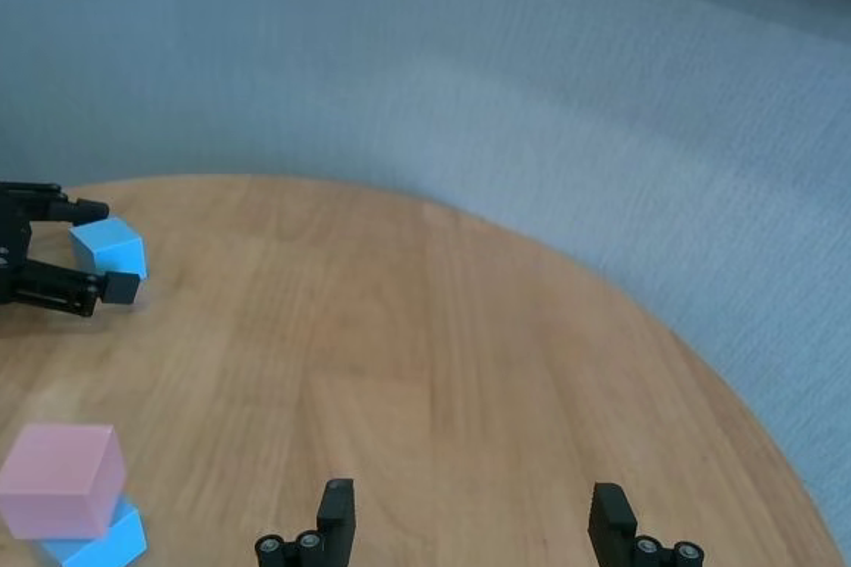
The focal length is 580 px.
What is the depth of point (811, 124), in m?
0.389
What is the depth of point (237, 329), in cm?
35.8
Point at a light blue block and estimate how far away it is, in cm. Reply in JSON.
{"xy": [87, 563], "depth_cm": 21.5}
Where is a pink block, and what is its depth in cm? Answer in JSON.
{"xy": [61, 479], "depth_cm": 19.6}
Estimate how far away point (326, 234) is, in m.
0.459
